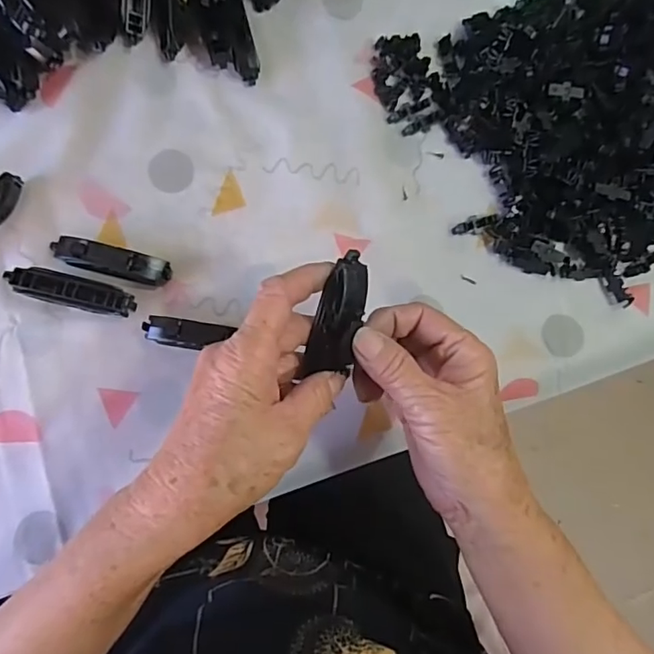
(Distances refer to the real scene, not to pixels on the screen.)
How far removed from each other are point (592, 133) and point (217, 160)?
0.907ft

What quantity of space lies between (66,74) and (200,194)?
0.421 ft

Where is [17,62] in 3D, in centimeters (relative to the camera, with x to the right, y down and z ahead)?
(-21.2, -18.1, 36.5)

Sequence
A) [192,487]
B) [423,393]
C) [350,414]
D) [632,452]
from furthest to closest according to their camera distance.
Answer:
[632,452] > [350,414] > [423,393] > [192,487]

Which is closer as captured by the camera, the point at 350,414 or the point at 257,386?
the point at 257,386

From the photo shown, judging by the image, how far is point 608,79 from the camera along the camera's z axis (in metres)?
0.387

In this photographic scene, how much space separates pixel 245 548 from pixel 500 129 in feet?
1.234

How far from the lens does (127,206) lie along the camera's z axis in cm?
38.0

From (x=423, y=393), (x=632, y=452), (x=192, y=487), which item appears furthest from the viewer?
(x=632, y=452)

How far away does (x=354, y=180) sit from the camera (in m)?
0.391

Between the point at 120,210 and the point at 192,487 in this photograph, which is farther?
the point at 120,210

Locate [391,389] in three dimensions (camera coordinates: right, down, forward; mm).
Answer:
(34, 32, 278)

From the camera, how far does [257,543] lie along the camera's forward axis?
41.6 centimetres

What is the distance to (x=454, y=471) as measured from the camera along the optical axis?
268 mm

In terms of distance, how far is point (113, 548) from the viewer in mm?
234

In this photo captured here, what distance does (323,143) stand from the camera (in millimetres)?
393

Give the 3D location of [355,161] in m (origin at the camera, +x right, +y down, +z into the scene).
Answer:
(0.021, -0.123, 0.393)

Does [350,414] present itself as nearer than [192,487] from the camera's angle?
No

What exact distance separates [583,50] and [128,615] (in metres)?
0.467

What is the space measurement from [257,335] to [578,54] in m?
0.331

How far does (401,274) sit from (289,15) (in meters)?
0.220

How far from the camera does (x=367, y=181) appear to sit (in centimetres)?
39.2

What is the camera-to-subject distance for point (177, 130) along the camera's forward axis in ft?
1.283
